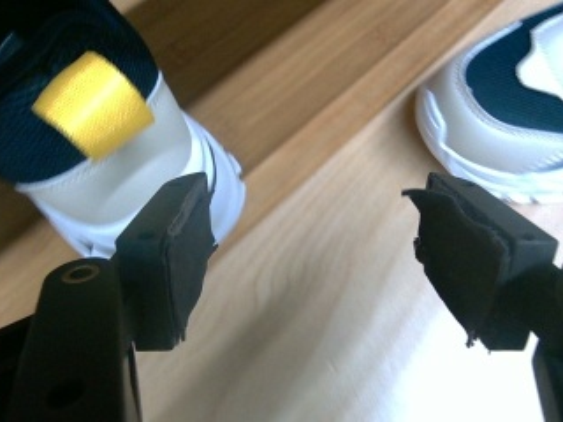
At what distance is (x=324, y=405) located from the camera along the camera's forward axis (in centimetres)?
16.1

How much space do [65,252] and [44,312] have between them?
0.466ft

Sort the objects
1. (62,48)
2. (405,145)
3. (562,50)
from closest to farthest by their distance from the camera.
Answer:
1. (62,48)
2. (562,50)
3. (405,145)

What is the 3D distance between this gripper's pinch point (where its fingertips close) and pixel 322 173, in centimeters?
9.6

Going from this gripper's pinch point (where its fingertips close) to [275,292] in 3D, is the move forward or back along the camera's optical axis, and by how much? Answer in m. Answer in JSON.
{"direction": "forward", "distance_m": 0.072}

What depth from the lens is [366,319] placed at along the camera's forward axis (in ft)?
0.57

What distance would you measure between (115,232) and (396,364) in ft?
0.42

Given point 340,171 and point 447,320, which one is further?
point 340,171

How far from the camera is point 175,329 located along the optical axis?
0.260 feet

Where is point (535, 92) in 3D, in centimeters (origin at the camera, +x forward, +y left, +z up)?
(15.7, -10.7, 5.0)

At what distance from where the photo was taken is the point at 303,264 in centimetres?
18.4

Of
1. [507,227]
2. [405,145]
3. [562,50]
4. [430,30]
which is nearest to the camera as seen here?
[507,227]

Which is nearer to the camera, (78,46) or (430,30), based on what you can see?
(78,46)

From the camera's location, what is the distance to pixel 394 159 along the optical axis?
0.20m

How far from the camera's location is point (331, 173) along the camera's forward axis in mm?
201

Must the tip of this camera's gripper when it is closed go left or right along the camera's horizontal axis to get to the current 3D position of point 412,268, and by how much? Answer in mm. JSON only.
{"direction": "right", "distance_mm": 55}

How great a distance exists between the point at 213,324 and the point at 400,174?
0.12 metres

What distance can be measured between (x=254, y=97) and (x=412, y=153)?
0.09 m

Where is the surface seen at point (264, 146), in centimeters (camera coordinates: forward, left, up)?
(20.6, 0.9, 3.5)

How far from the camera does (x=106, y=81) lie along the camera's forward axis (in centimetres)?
10.6

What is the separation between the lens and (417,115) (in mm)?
184

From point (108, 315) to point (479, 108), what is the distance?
15.9 centimetres

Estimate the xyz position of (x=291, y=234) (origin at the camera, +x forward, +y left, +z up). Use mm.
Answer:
(190, -5, -12)

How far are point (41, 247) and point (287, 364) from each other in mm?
133

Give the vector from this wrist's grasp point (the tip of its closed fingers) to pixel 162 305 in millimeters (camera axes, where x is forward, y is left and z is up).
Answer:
(-31, 31, -23)

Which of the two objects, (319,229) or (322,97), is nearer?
(319,229)

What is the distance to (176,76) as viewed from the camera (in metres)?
0.23
